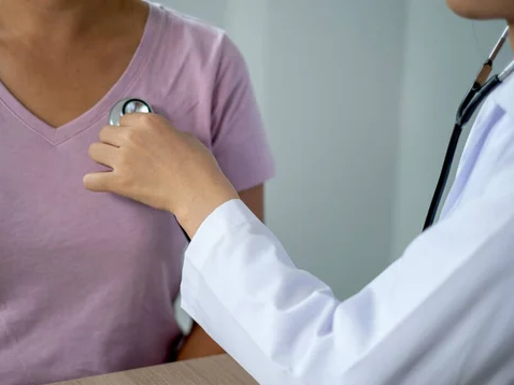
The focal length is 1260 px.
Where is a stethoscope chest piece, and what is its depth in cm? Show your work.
Pixel: (128, 109)
Edges: (109, 116), (147, 103)
Span in pixels = √((147 - 109)² + (116 - 103)²) = 40 px
True span ≈ 4.5 cm
Depth = focal length · true span / span in pixels = 1260 · 4.5 / 40 = 141.8 cm
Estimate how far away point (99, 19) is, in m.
1.470
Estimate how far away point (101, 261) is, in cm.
141.8
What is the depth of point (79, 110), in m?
1.429
